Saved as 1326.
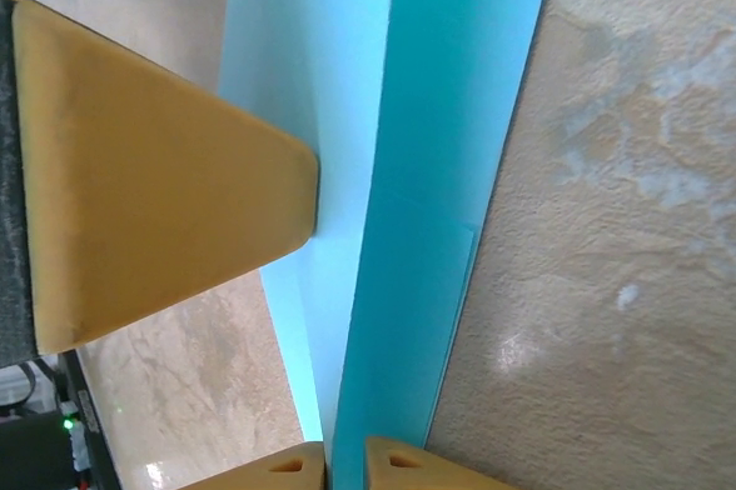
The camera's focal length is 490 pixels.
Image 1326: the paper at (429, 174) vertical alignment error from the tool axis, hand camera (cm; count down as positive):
-5
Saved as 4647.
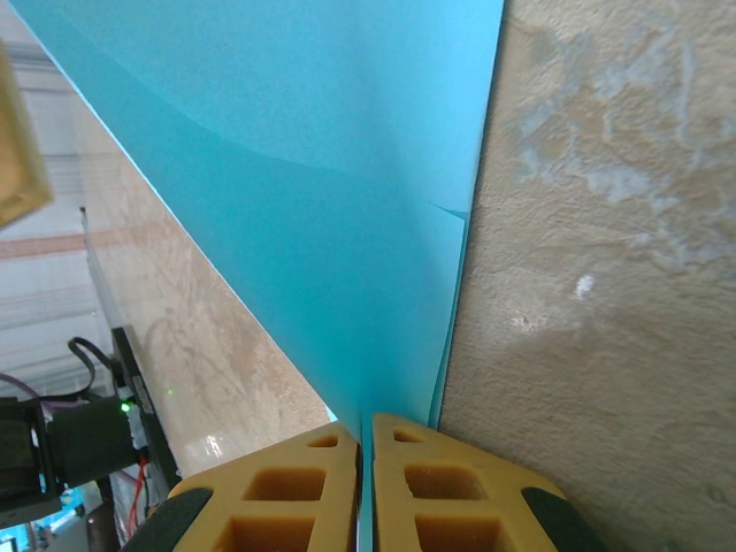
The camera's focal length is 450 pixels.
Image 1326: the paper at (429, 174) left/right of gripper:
right
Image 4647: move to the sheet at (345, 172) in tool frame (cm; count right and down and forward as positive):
(0, -5, 2)
